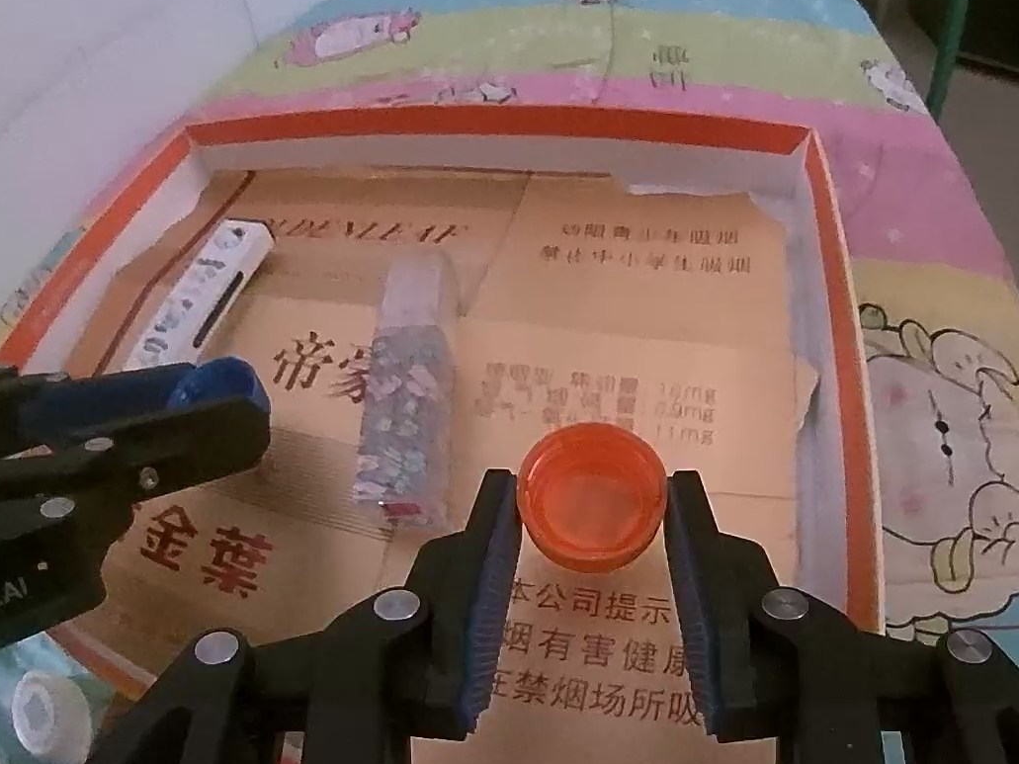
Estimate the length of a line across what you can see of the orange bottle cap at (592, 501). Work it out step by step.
Physical size ≈ 3.0 cm
Edges: (592, 422), (592, 572)
Size in the image = 572 - 422 = 150 px
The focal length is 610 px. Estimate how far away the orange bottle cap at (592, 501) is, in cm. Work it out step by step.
Distance = focal length · physical size / size in the image = 610 · 3.0 / 150 = 12.2 cm
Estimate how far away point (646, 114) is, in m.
0.22
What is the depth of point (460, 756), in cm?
10.9
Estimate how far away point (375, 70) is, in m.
0.34
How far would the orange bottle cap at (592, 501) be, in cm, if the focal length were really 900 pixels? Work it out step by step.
Distance = focal length · physical size / size in the image = 900 · 3.0 / 150 = 18.0 cm
